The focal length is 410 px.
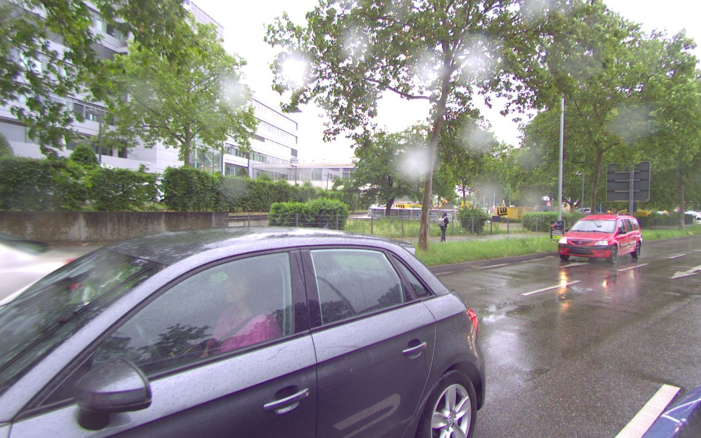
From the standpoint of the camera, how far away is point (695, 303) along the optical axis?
7184 millimetres

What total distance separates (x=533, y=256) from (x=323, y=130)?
8.66m

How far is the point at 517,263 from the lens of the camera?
565 inches

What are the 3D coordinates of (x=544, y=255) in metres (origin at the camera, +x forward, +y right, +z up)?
(15.29, 7.25, -1.31)

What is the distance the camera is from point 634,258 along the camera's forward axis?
14.7m

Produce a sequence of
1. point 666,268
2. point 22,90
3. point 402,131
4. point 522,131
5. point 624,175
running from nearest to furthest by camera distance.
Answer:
point 22,90 < point 666,268 < point 522,131 < point 624,175 < point 402,131

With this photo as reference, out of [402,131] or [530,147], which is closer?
[530,147]

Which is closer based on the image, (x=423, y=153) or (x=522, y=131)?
(x=423, y=153)

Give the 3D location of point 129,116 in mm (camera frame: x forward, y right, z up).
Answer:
(29004, -15823, 7103)

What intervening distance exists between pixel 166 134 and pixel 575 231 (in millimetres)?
29364

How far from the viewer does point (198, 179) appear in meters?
18.3

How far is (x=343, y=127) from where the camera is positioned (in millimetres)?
13114

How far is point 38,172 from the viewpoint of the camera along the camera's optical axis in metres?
14.1

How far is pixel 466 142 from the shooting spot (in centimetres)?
1565

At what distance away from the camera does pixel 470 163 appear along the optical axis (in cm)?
1605

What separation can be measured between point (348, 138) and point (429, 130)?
395cm

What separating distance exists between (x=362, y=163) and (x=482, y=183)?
76.9 feet

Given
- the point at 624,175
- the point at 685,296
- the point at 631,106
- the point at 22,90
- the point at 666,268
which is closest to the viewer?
the point at 22,90

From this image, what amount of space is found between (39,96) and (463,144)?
13.0 m

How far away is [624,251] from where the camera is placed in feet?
46.1

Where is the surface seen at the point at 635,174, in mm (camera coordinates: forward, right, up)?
(28465, 19879, 2965)

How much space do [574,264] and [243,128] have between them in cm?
2485

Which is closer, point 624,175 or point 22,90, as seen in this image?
point 22,90
